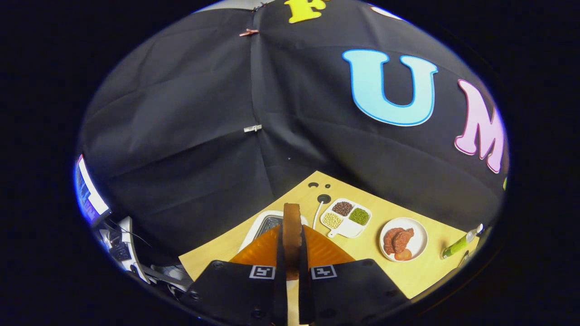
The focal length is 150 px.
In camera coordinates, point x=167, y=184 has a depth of 53.0 cm.
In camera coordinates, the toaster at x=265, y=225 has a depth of 31.2 cm.
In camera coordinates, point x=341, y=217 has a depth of 47.8 cm.
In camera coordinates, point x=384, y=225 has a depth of 42.9 cm.
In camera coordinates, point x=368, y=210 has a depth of 48.9 cm.
